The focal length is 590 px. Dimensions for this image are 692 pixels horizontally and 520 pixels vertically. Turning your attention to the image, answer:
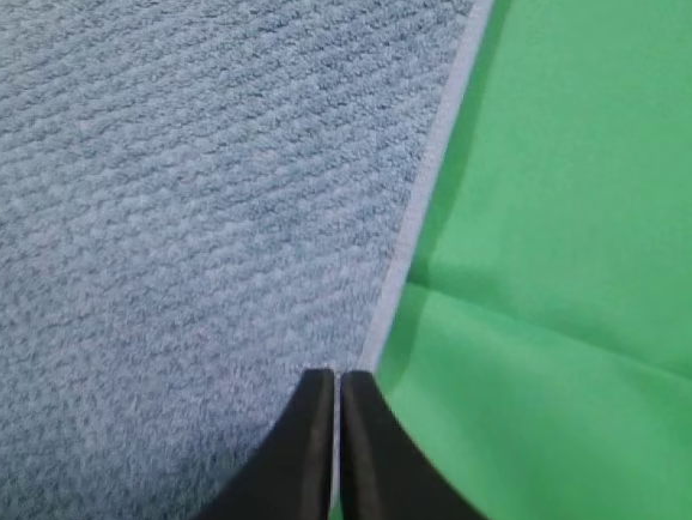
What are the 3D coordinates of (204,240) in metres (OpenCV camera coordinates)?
(-0.054, -0.008, 0.225)

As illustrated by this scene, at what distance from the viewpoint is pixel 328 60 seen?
22.6 cm

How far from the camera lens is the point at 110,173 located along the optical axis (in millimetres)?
232

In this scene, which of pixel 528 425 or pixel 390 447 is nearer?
pixel 390 447

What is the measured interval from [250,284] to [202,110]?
72 millimetres

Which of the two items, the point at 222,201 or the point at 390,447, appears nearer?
the point at 390,447

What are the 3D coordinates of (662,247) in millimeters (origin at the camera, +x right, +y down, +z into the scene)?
(110, -4, 210)

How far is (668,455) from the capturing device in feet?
0.680

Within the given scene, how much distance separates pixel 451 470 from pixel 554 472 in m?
0.035

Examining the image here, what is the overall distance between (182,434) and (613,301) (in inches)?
6.44

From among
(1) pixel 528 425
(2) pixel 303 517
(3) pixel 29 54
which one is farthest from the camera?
(3) pixel 29 54

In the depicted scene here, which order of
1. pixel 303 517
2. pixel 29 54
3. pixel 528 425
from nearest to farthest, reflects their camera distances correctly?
pixel 303 517
pixel 528 425
pixel 29 54

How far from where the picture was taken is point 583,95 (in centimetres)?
21.6

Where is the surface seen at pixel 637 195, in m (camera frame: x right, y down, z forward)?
(0.102, -0.023, 0.212)

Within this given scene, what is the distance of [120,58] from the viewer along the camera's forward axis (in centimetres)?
23.7

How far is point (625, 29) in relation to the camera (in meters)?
0.215

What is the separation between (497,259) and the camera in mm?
217

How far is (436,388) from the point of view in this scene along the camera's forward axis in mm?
217

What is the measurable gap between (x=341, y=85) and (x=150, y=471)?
16.3cm

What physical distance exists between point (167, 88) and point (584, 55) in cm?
15.9

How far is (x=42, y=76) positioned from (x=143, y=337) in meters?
0.116

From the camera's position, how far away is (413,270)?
22.0 centimetres

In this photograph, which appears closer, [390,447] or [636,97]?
[390,447]
